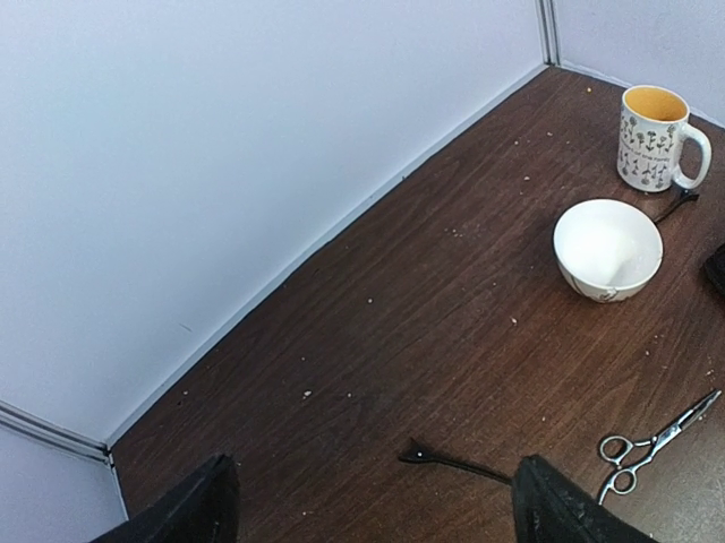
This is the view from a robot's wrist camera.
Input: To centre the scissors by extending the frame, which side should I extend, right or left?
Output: right
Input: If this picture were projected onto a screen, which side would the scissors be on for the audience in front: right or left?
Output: right
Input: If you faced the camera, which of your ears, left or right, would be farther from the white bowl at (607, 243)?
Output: right
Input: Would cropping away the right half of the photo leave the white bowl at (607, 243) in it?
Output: no
